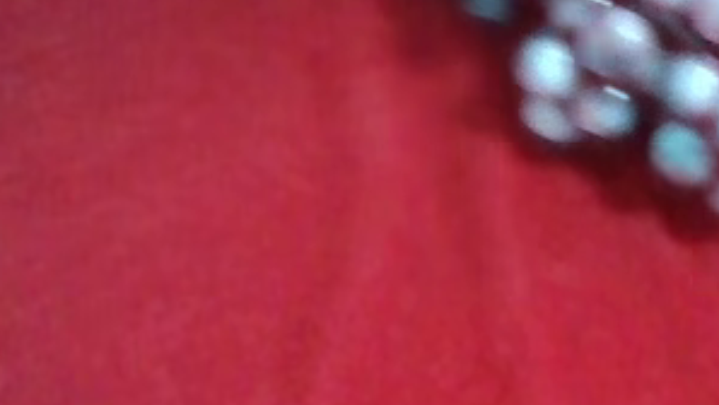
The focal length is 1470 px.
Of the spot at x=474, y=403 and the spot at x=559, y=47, the spot at x=559, y=47 is higher.
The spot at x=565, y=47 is three centimetres above the table.
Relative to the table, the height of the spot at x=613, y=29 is four centimetres.
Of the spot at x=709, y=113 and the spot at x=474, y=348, the spot at x=474, y=348 is lower.
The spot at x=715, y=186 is two centimetres above the table.
